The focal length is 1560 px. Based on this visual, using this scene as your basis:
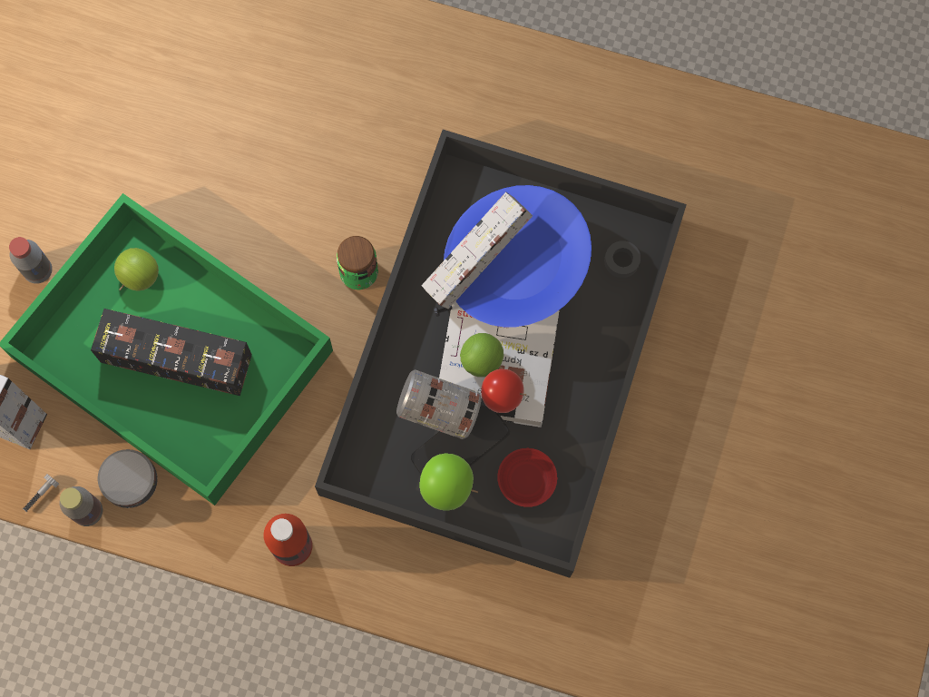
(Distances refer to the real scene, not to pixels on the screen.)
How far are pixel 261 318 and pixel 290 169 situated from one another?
0.254 metres

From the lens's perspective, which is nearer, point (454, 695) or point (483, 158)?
point (483, 158)

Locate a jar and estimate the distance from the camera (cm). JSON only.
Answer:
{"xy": [356, 262], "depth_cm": 237.5}

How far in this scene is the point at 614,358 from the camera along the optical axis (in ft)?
7.989

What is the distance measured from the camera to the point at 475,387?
238.5cm

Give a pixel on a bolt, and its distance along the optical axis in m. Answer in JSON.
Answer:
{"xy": [42, 491], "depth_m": 2.354}

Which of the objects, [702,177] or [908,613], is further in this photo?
[702,177]

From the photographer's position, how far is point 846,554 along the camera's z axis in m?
2.361

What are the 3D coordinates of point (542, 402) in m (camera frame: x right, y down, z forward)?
(0.120, 0.082, 2.380)

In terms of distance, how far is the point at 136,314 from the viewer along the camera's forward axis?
244.5cm

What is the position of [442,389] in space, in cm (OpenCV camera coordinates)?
(-3.3, 6.1, 229.2)

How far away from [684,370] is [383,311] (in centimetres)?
47.9

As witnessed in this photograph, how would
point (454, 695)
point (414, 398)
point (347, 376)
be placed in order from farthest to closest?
1. point (454, 695)
2. point (347, 376)
3. point (414, 398)

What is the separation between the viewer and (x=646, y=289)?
246.6 cm

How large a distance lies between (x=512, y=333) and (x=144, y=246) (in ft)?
1.970

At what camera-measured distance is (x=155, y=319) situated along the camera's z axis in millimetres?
2443

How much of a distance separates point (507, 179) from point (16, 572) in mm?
1417

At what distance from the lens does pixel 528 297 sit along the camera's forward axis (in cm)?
238.9

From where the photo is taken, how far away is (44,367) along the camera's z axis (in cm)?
242.0
